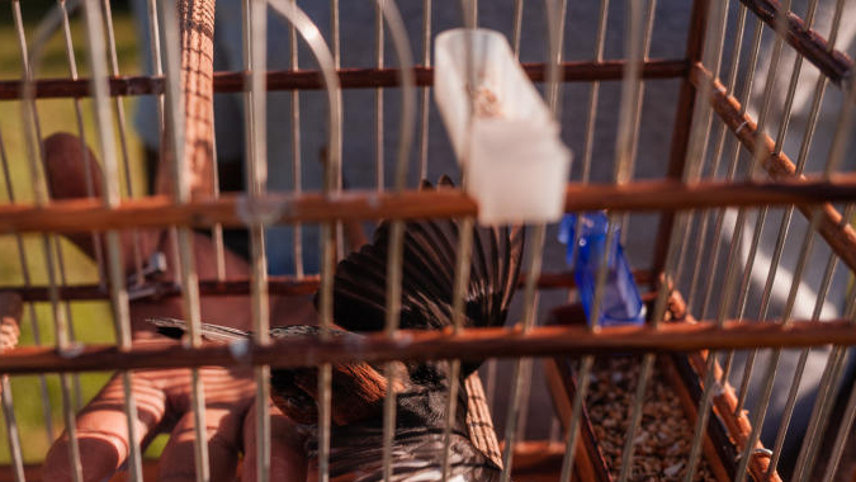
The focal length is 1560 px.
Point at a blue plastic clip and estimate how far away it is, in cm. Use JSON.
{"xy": [587, 268], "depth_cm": 64.4}
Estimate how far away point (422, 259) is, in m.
0.62
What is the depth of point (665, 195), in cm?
43.8
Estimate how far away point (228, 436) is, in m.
0.62
